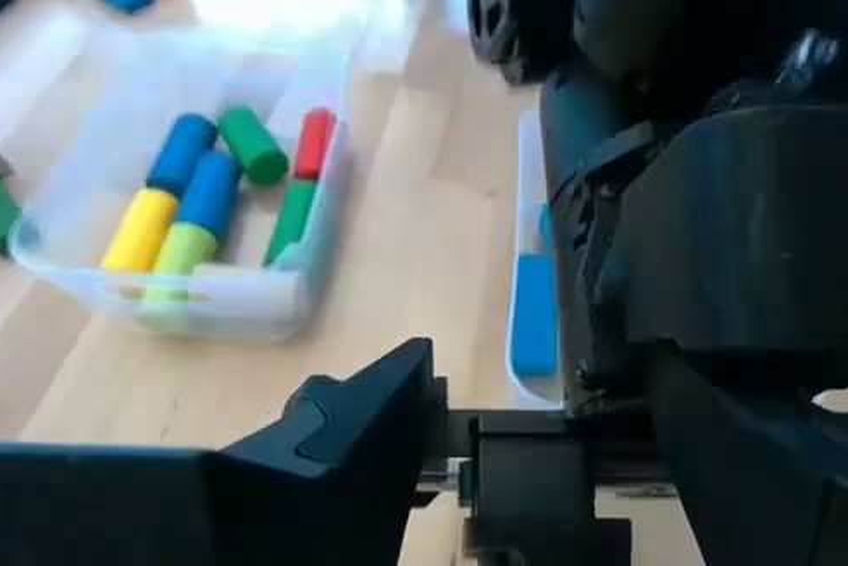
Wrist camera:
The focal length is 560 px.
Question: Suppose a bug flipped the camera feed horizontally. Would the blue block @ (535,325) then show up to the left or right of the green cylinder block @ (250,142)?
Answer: left

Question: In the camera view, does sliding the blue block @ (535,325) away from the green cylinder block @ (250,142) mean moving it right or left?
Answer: right

